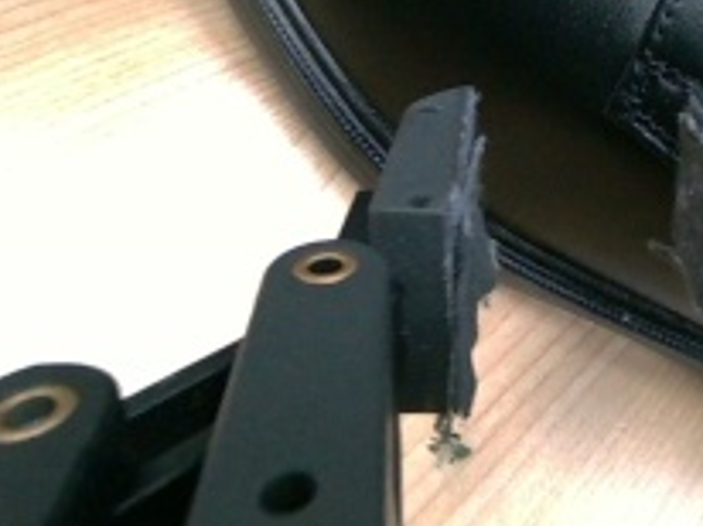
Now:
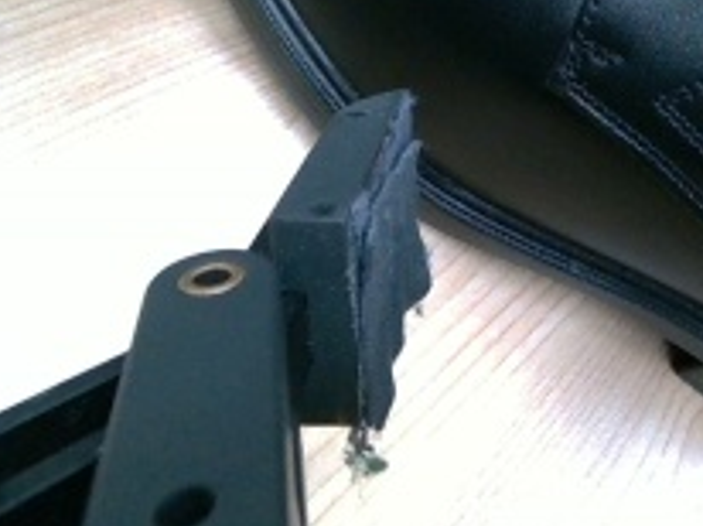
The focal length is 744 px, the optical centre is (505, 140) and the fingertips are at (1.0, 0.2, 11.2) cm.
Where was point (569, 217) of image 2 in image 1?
[623, 263]
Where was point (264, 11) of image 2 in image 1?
[266, 13]
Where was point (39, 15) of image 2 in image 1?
[5, 15]
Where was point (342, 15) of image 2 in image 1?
[357, 20]
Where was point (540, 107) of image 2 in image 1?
[595, 139]
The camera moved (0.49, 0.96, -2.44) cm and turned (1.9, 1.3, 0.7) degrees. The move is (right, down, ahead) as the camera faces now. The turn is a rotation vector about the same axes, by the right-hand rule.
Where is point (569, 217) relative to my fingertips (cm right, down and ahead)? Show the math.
In image 1: (623, 263)
Lens distortion: small
Corrected for the turn = (623, 263) rotated by (-1.9, -1.3, -0.7) degrees = (608, 287)
Parallax in y = 287 - 217 = 70 px
Pixels from centre = 287 - 140 = 147 px
Depth = (focal length × move down - pixels from centre × move ahead) / parallax = (744 × 0.96 - 147 × (-2.44)) / 70 = (714.24 - (-358.68)) / 70 = 1072.92 / 70 = 15.3 cm
Right of the camera = (x - centre x) × depth / focal length = (569 - 505) × 15.3 / 744 = 1.3 cm
Down from the camera = (y - centre y) × depth / focal length = (217 - 140) × 15.3 / 744 = 1.6 cm
From the fingertips = (right, down, depth) - fingertips = (1.3, 1.6, 15.3) - (1.0, 0.2, 11.2) = (0.3, 1.4, 4.1) cm
Would closing now pinch that exact spot? no
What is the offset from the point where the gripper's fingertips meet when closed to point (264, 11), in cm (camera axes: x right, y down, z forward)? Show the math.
In image 1: (266, 13)
Lens distortion: small
Corrected for the turn = (266, 13) rotated by (-1.9, -1.3, -0.7) degrees = (247, 40)
Parallax in y = 40 - 11 = 29 px
Pixels from centre = 40 - 140 = -100 px
Depth = (focal length × move down - pixels from centre × move ahead) / parallax = (744 × 0.96 - (-100) × (-2.44)) / 29 = (714.24 - 244) / 29 = 470.24 / 29 = 16.2 cm
Right of the camera = (x - centre x) × depth / focal length = (264 - 505) × 16.2 / 744 = -5.2 cm
Down from the camera = (y - centre y) × depth / focal length = (11 - 140) × 16.2 / 744 = -2.8 cm
From the fingertips = (right, down, depth) - fingertips = (-5.2, -2.8, 16.2) - (1.0, 0.2, 11.2) = (-6.2, -3.0, 5.0) cm
Would closing now pinch that exact spot? no
